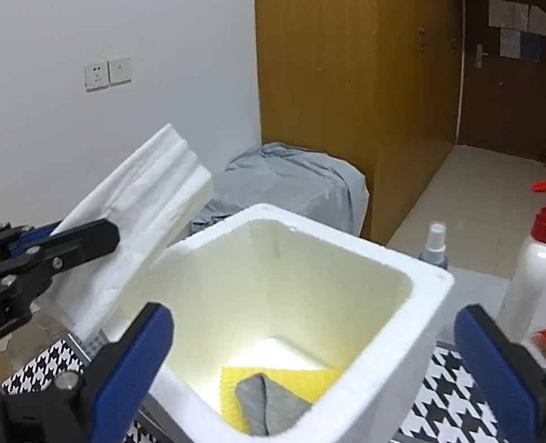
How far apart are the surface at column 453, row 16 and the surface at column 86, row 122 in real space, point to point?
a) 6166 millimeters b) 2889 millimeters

b) 2889 millimeters

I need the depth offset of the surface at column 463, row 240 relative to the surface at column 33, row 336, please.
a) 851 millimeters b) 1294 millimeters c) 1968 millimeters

a) 851 millimeters

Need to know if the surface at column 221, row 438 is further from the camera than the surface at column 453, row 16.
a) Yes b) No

b) No

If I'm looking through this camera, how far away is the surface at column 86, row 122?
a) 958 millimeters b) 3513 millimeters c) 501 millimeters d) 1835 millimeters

a) 958 millimeters

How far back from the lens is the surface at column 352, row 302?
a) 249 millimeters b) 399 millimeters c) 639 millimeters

a) 249 millimeters

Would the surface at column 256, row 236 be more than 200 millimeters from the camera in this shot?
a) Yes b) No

a) Yes

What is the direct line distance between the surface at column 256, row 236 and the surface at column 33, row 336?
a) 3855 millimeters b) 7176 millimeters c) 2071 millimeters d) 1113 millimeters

d) 1113 millimeters

